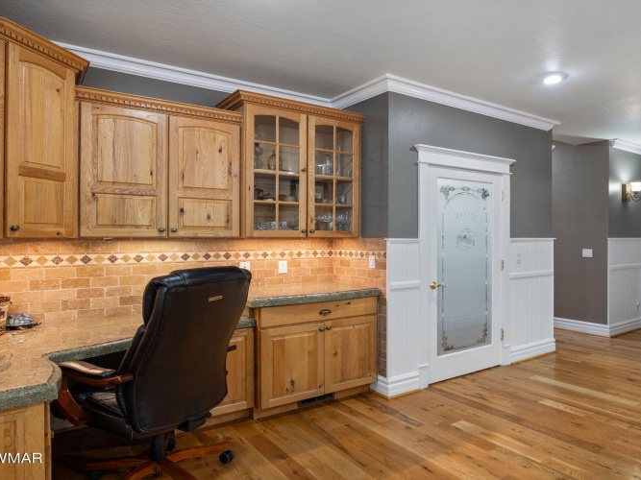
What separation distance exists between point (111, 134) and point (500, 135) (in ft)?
11.1

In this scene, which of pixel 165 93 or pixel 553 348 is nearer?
pixel 165 93

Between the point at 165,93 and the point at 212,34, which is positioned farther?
the point at 165,93

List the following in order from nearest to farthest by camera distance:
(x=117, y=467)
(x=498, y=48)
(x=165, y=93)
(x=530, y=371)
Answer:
(x=117, y=467), (x=498, y=48), (x=165, y=93), (x=530, y=371)

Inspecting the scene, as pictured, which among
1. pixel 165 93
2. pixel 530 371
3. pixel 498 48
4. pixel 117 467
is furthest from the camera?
pixel 530 371

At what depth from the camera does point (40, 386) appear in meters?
1.65

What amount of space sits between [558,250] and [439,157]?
331cm

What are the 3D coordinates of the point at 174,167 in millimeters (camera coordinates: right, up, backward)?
(-976, 490, -3196)

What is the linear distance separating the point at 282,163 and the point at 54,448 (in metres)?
2.36

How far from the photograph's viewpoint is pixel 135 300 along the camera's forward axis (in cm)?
333

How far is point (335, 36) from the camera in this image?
2885 mm

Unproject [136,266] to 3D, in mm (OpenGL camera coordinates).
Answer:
(-1273, -186, -3337)

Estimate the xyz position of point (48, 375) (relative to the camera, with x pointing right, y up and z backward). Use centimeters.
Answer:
(-98, -49, -176)

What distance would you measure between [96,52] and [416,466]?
10.9 feet

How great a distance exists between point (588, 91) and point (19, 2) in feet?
13.4

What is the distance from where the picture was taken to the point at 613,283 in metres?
5.54

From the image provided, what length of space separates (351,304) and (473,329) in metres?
1.38

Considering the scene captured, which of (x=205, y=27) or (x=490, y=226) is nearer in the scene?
(x=205, y=27)

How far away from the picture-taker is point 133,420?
209 cm

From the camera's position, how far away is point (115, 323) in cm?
293

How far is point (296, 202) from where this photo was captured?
11.9 ft

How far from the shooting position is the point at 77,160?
290cm

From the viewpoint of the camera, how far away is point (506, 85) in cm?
367
